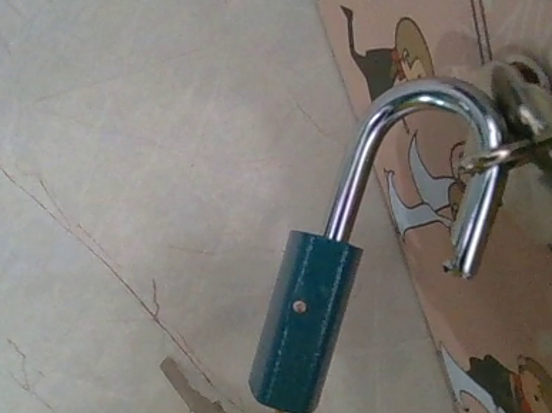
**Question:** Quick one: depth of the spot at pixel [62, 20]? [centimeters]
**Answer:** 11.9 centimeters

**Question:** Please compare the spot at pixel [271, 29] and the spot at pixel [527, 244] and say which is nearer to the camera.
**Answer:** the spot at pixel [527, 244]

**Question:** The spot at pixel [86, 305] is it farther from camera than the spot at pixel [412, 13]?
**Answer:** yes

**Question:** Camera-to-spot at pixel [164, 403] range? [centimeters]
**Answer:** 11.0 centimeters

**Question:** Range to the spot at pixel [266, 304]? [centimeters]
**Answer:** 11.7 centimeters

**Question:** what is distance between the spot at pixel [164, 403] and the spot at pixel [86, 305]
[centimeters]
**Answer:** 2.6 centimeters

**Question:** Tell me the distance between the spot at pixel [527, 244] and the spot at pixel [266, 304]. [centimeters]
**Answer:** 5.7 centimeters

